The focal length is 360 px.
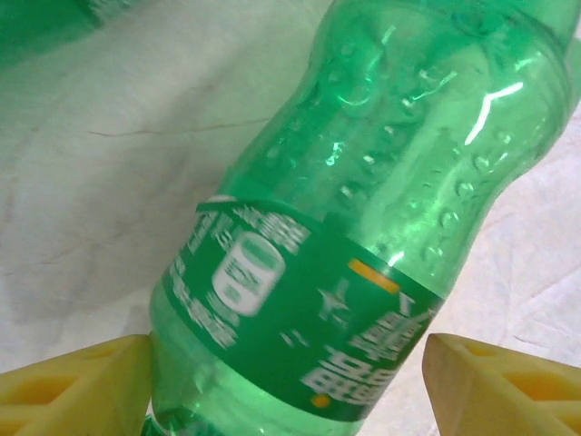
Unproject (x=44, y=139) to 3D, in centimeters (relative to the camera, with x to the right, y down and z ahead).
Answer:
(-7.1, -2.4, 10.4)

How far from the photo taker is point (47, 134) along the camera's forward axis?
104 millimetres

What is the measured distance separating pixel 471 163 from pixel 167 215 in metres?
0.087

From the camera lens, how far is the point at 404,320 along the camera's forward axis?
0.069m

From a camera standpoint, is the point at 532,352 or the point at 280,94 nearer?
the point at 280,94

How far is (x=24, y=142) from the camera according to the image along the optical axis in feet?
0.340

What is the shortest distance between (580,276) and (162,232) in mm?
168

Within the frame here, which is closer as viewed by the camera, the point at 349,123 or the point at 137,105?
the point at 349,123

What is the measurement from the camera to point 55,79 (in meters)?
0.102

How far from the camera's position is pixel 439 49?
6.9 centimetres

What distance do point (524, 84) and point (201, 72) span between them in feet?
0.279

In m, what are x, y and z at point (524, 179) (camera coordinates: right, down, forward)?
(0.092, -0.015, 0.135)

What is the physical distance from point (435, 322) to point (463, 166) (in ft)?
0.293

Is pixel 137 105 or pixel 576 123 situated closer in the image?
pixel 137 105

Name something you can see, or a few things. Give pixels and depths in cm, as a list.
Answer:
- green plastic bottle (381,182): 6.7 cm

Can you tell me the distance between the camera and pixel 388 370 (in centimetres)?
7.3

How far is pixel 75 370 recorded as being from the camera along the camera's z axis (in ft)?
0.230

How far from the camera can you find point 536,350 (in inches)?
5.92
